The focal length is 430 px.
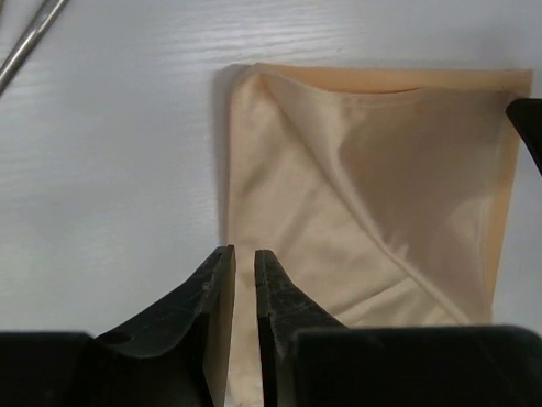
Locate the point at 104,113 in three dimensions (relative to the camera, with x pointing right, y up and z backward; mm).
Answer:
(-89, 48, -228)

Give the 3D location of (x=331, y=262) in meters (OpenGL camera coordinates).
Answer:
(0.044, -0.043, -0.318)

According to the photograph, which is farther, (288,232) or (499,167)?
(499,167)

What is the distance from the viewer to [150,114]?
0.779 ft

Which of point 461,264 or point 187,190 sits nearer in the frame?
point 187,190

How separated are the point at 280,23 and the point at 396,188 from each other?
5.74 inches

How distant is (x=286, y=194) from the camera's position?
287 millimetres

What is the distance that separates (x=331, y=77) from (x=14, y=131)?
0.604ft

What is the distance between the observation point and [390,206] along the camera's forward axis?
12.76 inches

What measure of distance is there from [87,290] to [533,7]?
37.5 centimetres

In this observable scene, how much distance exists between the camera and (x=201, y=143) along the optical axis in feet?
0.83

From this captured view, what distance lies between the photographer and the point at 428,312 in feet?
1.24

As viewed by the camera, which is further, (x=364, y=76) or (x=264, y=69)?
(x=364, y=76)

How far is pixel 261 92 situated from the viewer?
10.14 inches

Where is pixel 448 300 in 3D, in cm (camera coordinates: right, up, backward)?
(15.8, -8.7, -38.5)

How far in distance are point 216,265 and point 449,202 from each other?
27.8 centimetres

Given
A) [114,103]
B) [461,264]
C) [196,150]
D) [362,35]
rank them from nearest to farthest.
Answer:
[114,103], [196,150], [362,35], [461,264]

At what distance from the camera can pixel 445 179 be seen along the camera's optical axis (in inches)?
13.39

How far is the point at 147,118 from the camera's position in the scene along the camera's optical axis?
238mm

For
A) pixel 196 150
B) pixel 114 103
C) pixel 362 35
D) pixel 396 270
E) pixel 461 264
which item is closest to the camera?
pixel 114 103

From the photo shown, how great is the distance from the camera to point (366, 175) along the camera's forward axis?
0.31 metres

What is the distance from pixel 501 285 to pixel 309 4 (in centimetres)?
32.0
